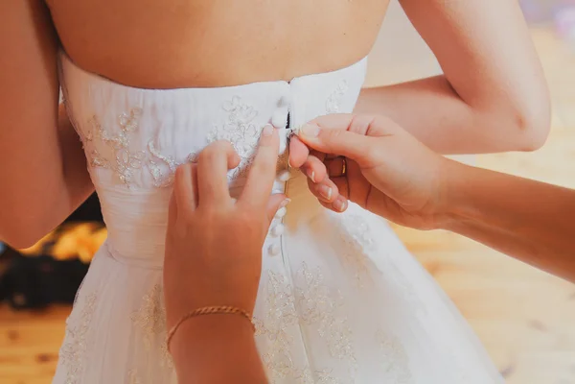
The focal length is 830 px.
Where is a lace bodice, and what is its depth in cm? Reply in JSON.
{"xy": [178, 136], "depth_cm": 68.9}
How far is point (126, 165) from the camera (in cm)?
70.6
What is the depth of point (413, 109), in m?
0.850
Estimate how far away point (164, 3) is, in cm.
63.8
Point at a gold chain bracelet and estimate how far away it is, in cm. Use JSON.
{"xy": [208, 312], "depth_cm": 61.8}
